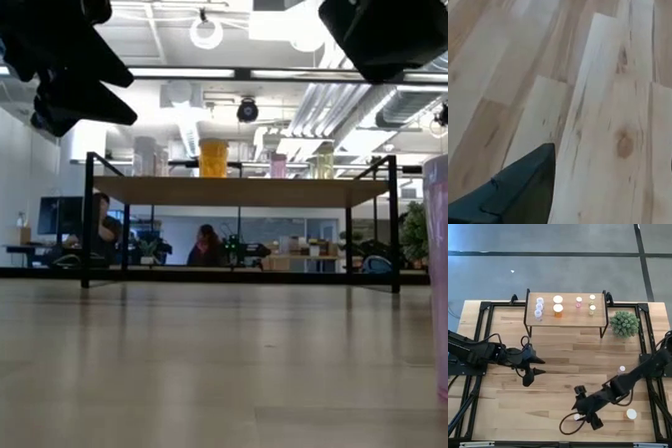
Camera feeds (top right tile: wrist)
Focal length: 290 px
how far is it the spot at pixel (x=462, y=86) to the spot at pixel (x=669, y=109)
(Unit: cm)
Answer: 23.5
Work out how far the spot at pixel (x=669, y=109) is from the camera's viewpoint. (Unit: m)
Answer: 0.340
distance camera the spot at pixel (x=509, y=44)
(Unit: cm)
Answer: 35.3
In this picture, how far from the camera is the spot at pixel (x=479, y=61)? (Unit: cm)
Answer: 33.1
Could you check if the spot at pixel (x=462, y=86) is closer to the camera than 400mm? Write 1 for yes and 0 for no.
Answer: 1
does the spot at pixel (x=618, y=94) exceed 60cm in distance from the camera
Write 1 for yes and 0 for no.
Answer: 0
